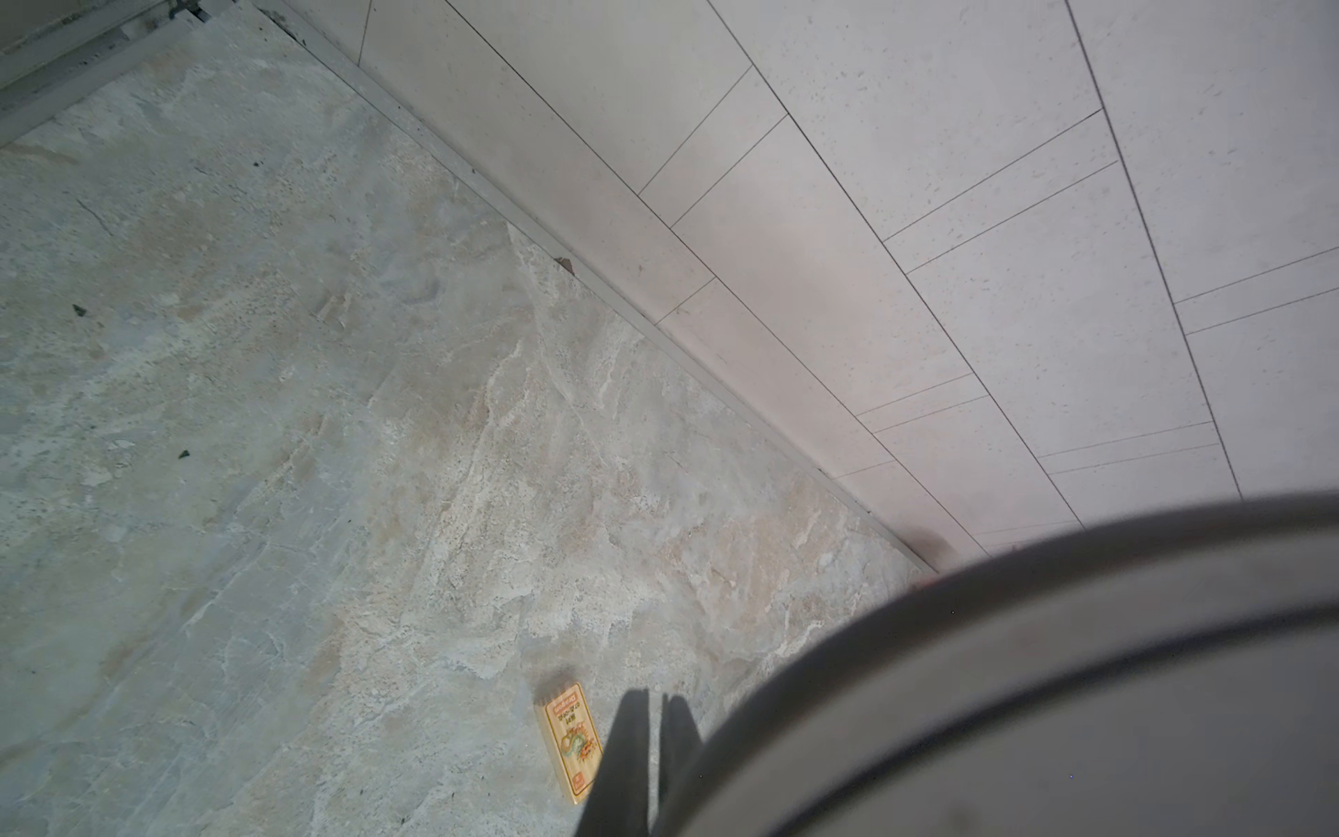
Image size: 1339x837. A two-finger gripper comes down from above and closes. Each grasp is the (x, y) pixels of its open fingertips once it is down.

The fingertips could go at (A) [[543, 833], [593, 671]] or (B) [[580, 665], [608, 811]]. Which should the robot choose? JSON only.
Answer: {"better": "A", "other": "slips"}

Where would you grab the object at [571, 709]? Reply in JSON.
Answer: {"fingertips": [[533, 766], [597, 714]]}

